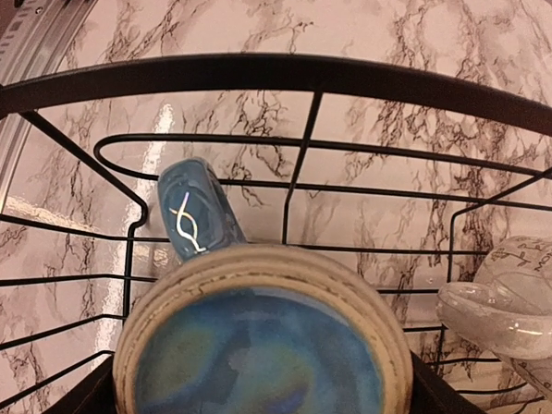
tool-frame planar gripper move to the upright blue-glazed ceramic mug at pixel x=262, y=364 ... 0.1 centimeters to the right and 2.2 centimeters up.
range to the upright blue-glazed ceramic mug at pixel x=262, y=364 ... 7.2 centimeters.
